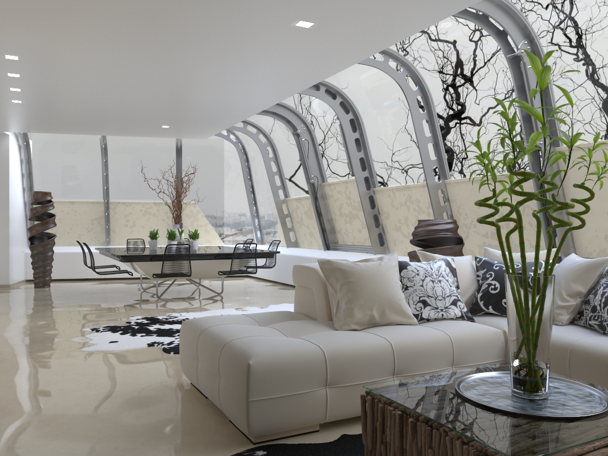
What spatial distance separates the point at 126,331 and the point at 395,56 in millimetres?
4411

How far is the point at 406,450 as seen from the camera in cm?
211

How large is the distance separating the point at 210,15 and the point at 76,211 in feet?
27.2

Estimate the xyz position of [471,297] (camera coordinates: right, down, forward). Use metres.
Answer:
(1.28, 0.53, 4.02)

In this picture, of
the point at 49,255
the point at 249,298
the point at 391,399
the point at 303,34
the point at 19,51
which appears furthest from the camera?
the point at 49,255

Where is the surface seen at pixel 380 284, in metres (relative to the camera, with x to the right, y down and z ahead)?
(0.52, 0.38, 3.55)

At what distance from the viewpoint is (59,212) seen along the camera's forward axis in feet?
37.3

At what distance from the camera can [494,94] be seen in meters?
5.66

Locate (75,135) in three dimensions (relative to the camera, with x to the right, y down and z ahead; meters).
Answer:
(-4.75, -1.92, 10.93)

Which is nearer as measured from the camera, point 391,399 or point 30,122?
point 391,399

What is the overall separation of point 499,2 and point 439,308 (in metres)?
2.97

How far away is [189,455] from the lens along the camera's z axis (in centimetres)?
264

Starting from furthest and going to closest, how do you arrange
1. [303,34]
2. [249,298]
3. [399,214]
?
[249,298], [399,214], [303,34]

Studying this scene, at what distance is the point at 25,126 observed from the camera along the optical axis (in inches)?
360

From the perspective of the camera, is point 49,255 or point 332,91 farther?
point 49,255

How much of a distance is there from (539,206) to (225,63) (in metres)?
3.56

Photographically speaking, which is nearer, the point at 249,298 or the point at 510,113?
the point at 510,113

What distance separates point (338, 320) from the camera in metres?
3.48

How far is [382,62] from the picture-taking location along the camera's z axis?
621 centimetres

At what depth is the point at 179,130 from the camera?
959 centimetres

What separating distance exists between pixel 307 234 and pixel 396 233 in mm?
2836

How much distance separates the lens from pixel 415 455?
2046 millimetres

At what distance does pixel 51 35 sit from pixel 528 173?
4485mm
